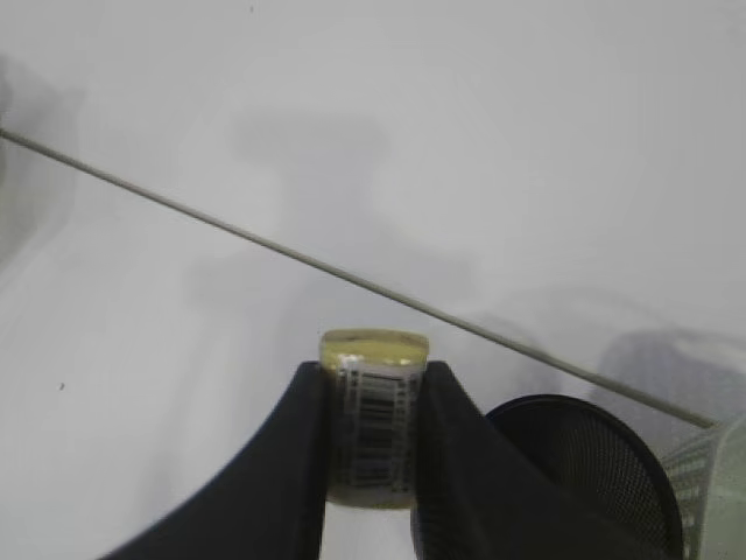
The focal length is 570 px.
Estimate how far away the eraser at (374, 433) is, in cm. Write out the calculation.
Actual size ~ 3.3 cm
Endpoints: (374, 329), (374, 508)
Size in the image = 508 - 329 = 179 px
Depth = focal length * actual size / size in the image = 570 * 3.3 / 179 = 10.5 cm
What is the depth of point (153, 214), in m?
0.340
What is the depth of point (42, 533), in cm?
26.5
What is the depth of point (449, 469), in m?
0.078
